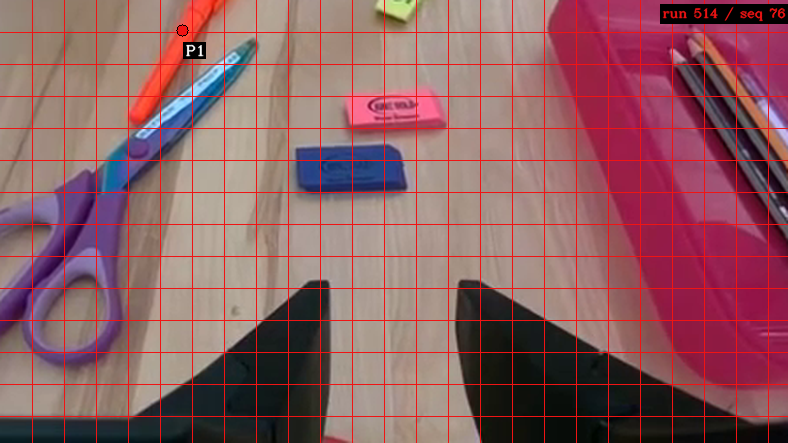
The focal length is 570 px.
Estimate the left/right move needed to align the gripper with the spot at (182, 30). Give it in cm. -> left by 9.2 cm
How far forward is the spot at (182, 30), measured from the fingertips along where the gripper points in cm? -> 21.1 cm
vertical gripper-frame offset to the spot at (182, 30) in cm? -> up by 3.8 cm
